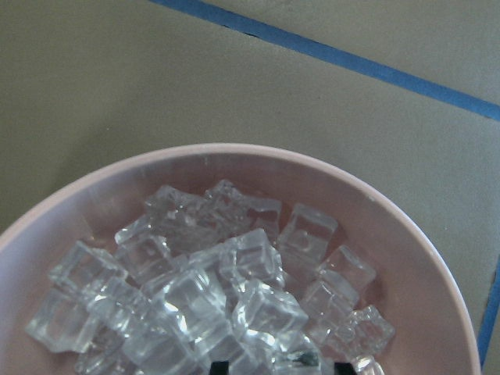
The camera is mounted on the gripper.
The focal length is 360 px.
Q: Set the gripper width for the ice near (61, 324): how wide is it? Use cm. Roughly is fine. Digits only.
A: 3
